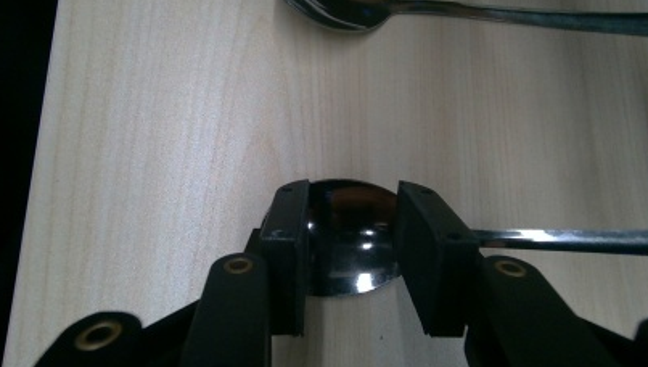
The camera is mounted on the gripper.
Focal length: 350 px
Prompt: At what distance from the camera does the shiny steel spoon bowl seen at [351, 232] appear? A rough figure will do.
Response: 9 cm

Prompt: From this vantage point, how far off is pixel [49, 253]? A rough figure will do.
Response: 10 cm

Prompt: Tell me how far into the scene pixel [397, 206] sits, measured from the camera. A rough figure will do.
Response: 9 cm

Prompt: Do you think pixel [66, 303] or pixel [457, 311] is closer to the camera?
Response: pixel [457, 311]

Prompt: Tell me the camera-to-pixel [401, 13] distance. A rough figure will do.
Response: 13 cm

